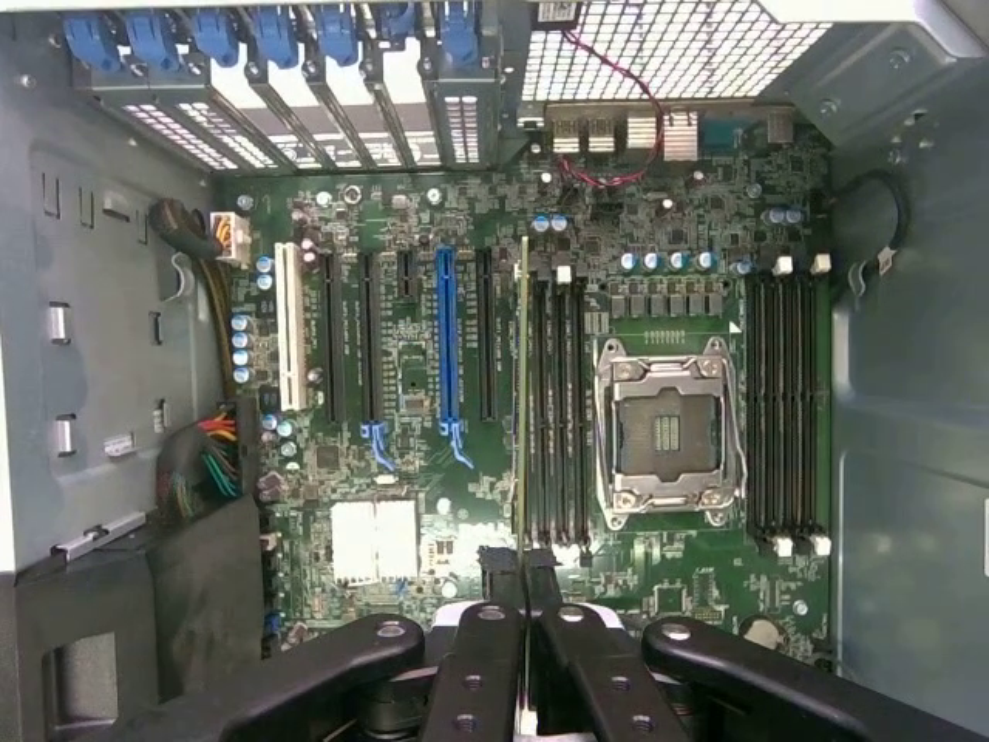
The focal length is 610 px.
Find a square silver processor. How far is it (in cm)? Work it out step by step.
Pixel: (668, 441)
Endpoints: (665, 356), (672, 511)
Apparent span = sqrt((672 - 665)^2 + (511 - 356)^2) = 155 px
True span ≈ 8.3 cm
Distance = focal length * true span / apparent span = 610 * 8.3 / 155 = 32.7 cm
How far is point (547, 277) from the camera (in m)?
0.31
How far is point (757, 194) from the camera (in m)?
0.32
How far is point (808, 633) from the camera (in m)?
0.34
